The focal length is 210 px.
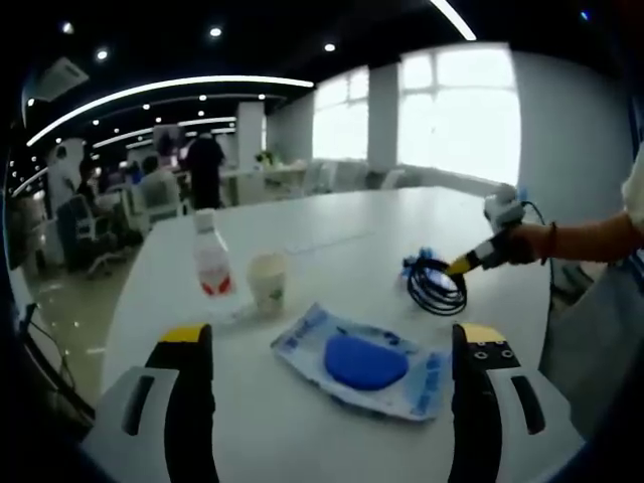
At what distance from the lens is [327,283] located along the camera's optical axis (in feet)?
1.35

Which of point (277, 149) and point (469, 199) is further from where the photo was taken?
point (277, 149)

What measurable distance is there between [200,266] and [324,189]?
2.53m

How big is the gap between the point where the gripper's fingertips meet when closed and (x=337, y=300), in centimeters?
24.7

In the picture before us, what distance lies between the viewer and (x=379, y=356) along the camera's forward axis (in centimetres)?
23.2

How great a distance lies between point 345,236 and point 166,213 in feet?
7.08

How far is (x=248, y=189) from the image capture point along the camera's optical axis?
9.662ft

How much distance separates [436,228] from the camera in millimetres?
742

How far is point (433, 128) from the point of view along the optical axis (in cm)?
226.4

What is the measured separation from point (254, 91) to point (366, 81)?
2.90 meters

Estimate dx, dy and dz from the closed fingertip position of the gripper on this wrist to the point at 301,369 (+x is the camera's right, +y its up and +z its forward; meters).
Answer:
(-0.032, -0.107, 0.090)

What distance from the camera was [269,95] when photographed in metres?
4.36

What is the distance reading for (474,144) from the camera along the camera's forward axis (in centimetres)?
188.1

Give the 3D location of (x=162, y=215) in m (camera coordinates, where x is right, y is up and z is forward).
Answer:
(-1.810, 0.213, 1.771)

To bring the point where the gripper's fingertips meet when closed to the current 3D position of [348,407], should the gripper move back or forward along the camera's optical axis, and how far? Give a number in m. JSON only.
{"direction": "forward", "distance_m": 0.053}

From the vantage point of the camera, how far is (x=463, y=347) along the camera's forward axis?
7.4cm

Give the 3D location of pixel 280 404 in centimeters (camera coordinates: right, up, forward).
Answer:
(-5.5, -18.5, 17.6)

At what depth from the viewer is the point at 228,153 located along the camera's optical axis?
5154 mm

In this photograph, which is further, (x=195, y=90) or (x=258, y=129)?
(x=258, y=129)

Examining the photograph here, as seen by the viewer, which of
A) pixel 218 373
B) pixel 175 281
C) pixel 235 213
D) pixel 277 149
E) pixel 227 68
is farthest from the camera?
pixel 277 149

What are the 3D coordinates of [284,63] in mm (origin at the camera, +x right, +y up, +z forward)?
(-905, 3346, 3101)

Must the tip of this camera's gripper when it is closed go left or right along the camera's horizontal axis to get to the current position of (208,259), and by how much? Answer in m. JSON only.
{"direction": "left", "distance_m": 0.155}

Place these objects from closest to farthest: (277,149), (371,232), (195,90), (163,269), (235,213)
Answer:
(163,269)
(371,232)
(235,213)
(195,90)
(277,149)

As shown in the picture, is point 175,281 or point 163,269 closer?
point 175,281

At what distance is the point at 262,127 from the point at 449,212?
5373 mm

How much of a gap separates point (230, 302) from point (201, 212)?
0.18 m

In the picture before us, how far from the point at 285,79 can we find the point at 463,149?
11.296ft
